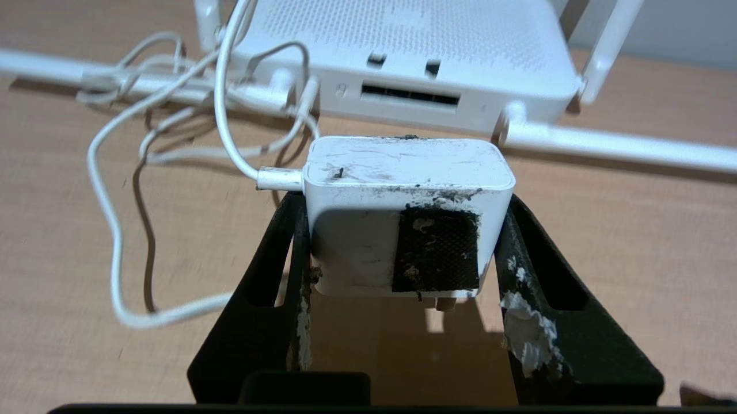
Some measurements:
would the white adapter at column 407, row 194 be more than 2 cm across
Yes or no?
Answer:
yes
